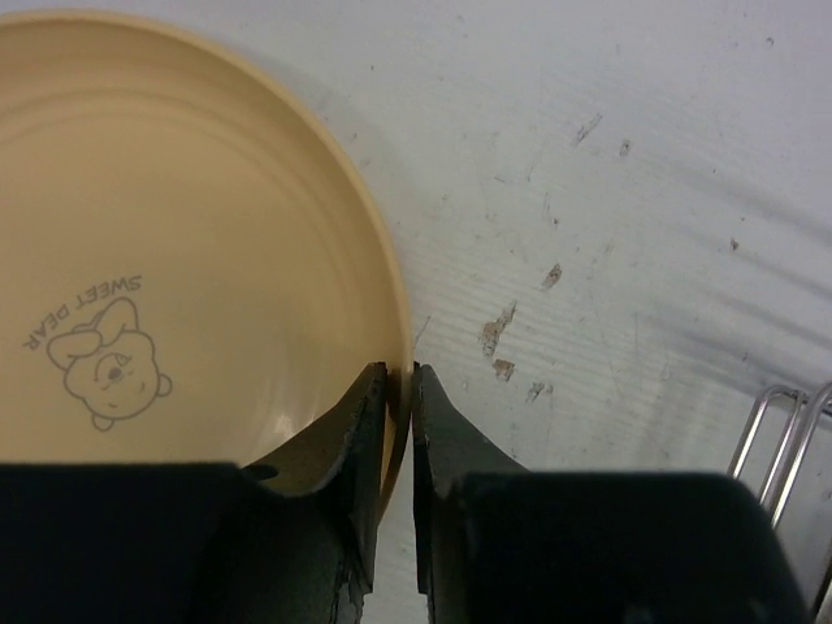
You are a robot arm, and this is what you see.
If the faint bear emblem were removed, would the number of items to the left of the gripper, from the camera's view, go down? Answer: Yes.
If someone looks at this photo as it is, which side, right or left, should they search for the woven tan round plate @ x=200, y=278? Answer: Left.
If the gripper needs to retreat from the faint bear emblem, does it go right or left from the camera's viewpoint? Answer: Right.
